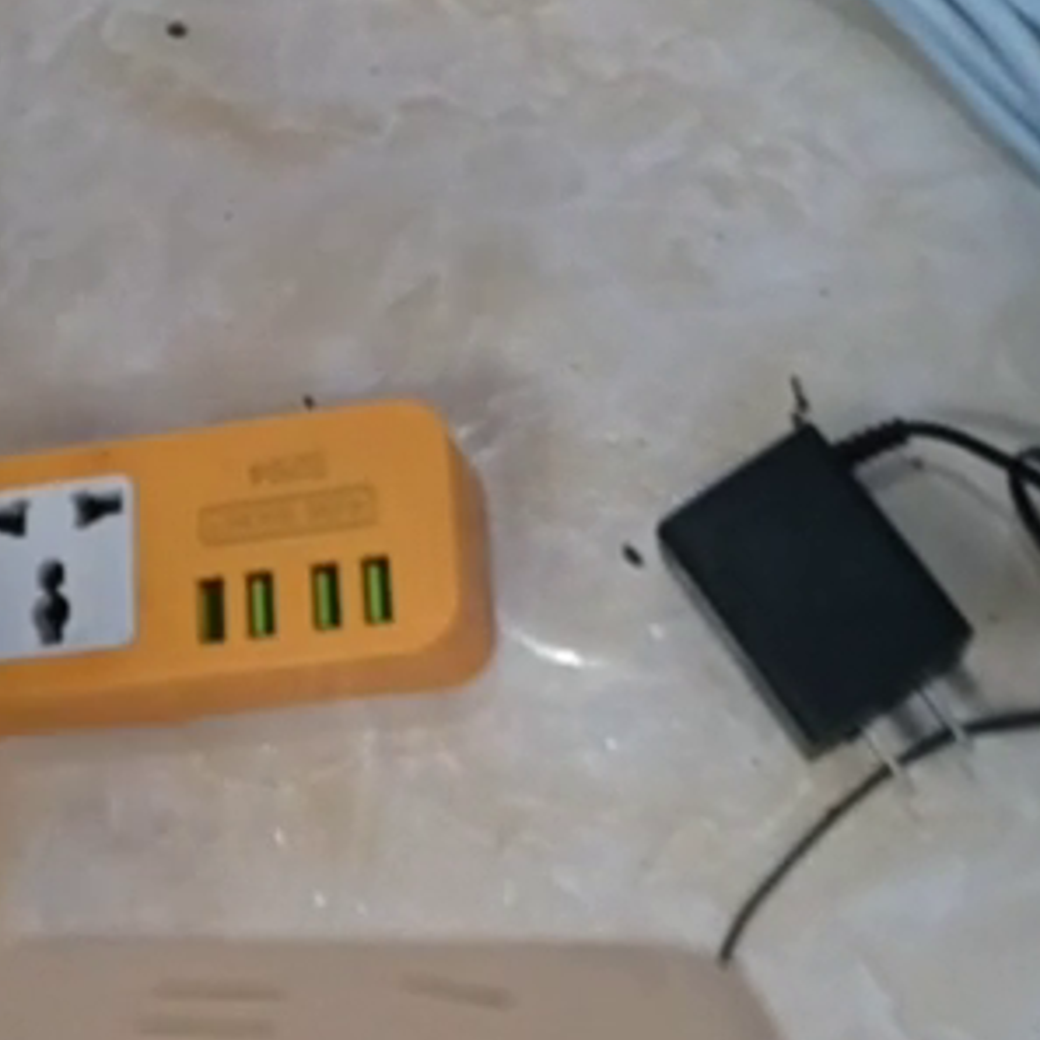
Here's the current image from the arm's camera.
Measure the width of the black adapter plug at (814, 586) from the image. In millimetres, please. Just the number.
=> 34
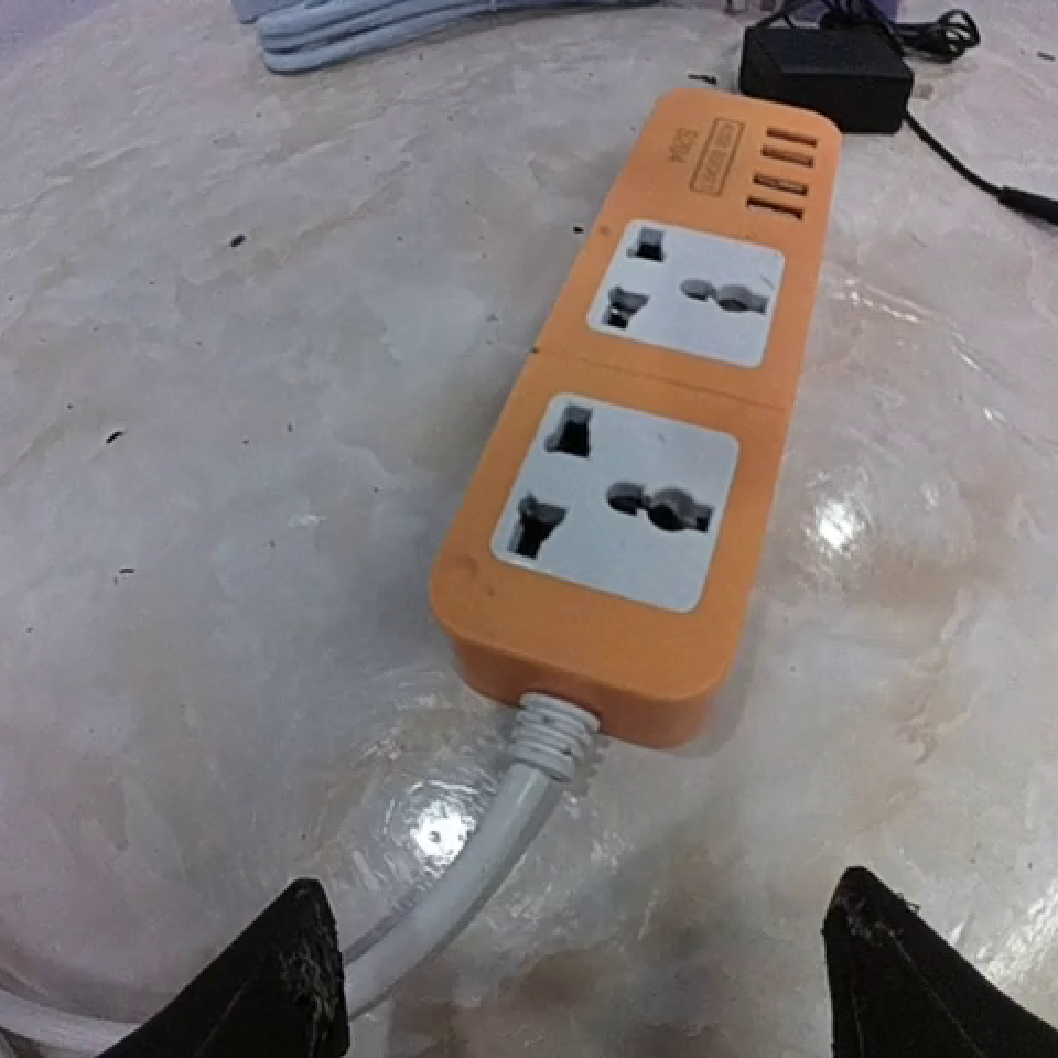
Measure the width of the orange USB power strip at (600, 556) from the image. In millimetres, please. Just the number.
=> 48
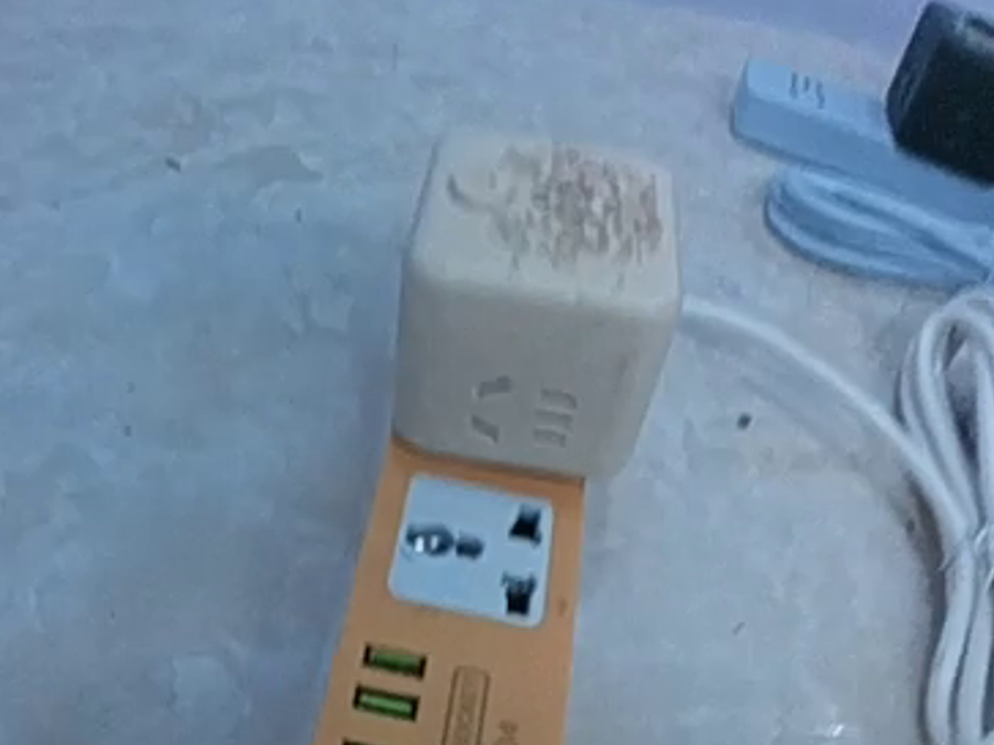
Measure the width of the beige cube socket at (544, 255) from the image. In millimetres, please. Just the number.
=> 54
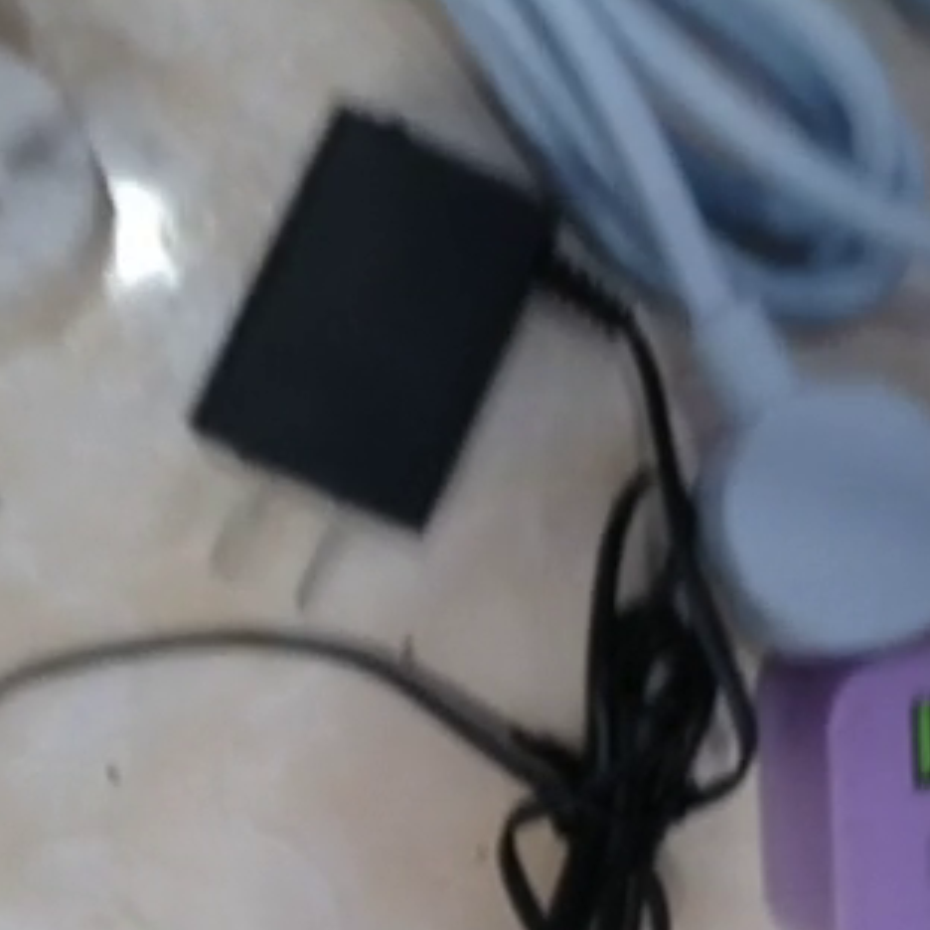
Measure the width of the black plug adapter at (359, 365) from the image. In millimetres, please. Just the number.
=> 33
